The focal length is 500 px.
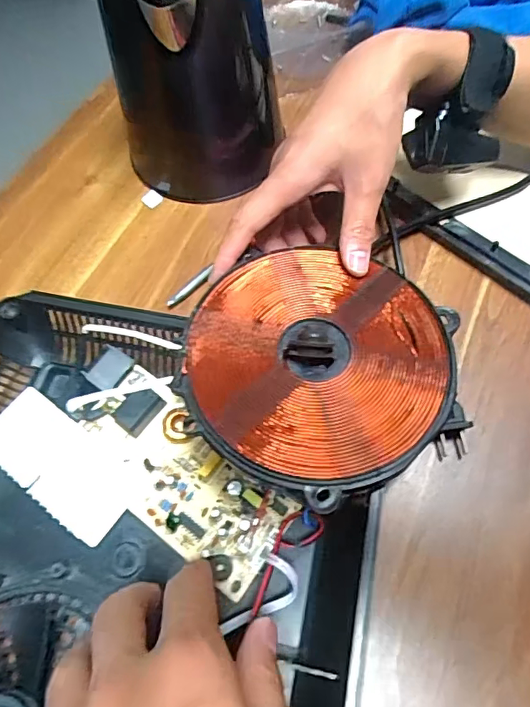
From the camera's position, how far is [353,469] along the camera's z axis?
0.865 ft

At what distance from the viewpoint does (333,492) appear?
26.0 centimetres

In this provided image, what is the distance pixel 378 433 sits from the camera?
27.3 centimetres

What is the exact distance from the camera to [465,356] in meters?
0.361

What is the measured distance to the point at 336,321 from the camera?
0.309 meters

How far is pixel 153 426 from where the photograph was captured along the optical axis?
32.7 cm

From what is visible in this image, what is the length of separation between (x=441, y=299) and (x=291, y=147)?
0.549 ft

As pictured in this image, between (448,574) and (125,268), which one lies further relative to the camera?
(125,268)

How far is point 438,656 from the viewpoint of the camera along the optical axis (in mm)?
290

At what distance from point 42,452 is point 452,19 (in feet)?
1.639

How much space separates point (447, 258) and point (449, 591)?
0.236 metres

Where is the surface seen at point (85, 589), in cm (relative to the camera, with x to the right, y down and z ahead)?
(-10.2, 13.3, 29.7)

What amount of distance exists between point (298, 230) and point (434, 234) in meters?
0.115

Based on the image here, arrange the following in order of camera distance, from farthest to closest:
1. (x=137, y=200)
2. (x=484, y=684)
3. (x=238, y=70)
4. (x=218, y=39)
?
(x=137, y=200)
(x=238, y=70)
(x=218, y=39)
(x=484, y=684)

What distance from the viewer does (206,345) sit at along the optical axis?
0.987 ft

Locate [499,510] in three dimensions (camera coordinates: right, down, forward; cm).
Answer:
(14.4, 9.5, 31.6)

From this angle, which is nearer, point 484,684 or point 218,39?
point 484,684

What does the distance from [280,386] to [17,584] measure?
0.189m

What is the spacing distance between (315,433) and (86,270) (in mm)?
251

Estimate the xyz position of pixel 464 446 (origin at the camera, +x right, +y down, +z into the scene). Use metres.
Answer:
(0.130, 0.060, 0.332)

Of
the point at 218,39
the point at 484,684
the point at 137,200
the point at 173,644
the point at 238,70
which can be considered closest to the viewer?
the point at 173,644

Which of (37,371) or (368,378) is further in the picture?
(37,371)

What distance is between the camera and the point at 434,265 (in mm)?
393
